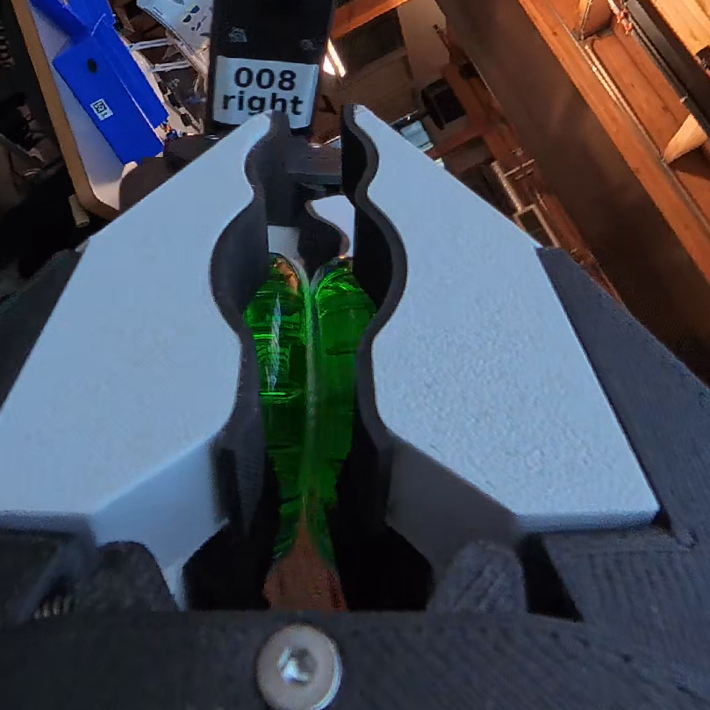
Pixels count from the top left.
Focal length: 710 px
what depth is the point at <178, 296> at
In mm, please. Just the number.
88
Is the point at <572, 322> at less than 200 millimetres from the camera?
Yes
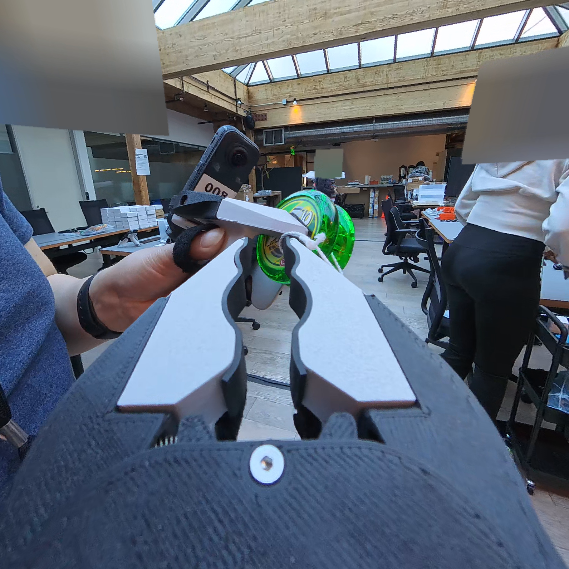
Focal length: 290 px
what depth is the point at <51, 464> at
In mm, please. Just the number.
54
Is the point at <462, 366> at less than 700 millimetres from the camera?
No
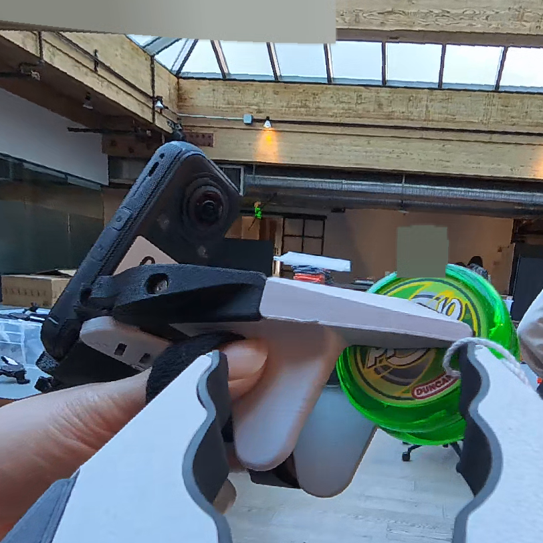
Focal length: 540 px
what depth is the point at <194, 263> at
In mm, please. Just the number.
271
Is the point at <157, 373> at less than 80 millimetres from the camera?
No
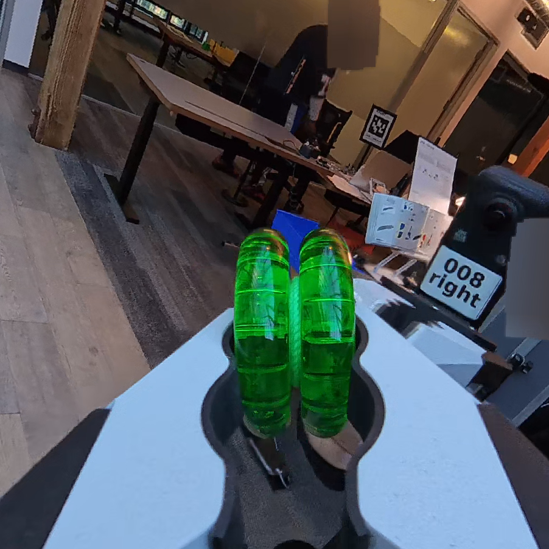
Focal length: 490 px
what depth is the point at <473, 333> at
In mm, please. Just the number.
238
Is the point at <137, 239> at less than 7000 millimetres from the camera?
Yes
